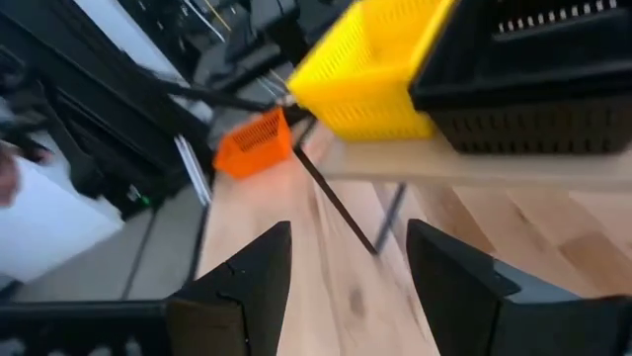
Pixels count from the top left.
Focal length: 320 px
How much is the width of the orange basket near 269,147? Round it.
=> 17 cm.
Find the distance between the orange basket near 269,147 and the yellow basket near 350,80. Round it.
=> 42 cm.
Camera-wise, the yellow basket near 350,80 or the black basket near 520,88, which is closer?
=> The black basket.
